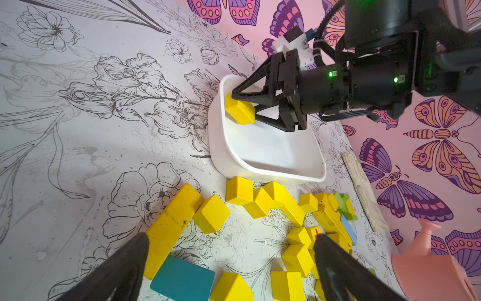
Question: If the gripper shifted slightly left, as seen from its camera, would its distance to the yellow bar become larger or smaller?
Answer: smaller

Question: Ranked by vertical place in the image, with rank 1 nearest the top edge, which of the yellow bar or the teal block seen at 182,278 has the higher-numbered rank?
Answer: the teal block

